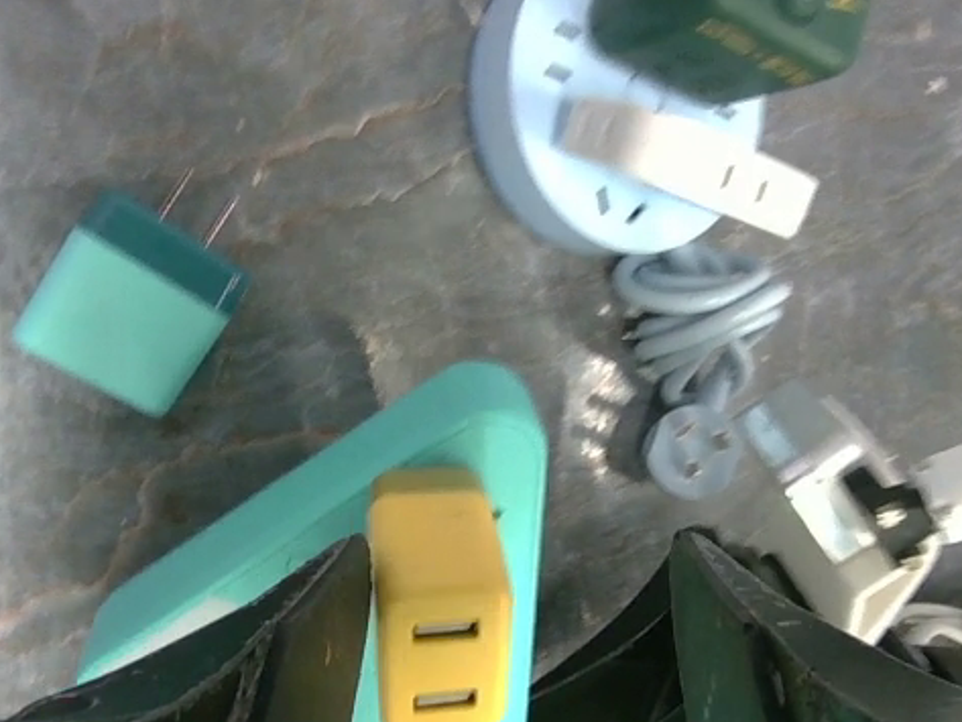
Passing an item from the spot of the yellow USB plug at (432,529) to the spot of the teal charger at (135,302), which image direction does it move: left or right? Return JSON.
Answer: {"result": "left"}
Turn the picture upside down. Is the teal charger now to the left or right of the teal power strip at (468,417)? Return JSON.
Answer: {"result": "right"}
